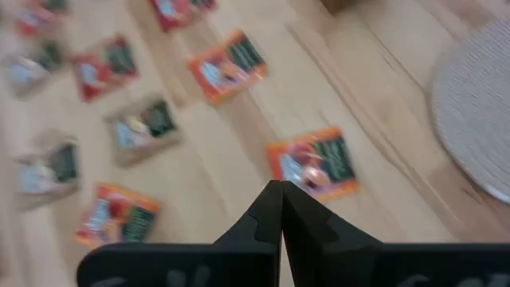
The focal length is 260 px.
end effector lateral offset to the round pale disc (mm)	right by 189
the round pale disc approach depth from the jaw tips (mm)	140
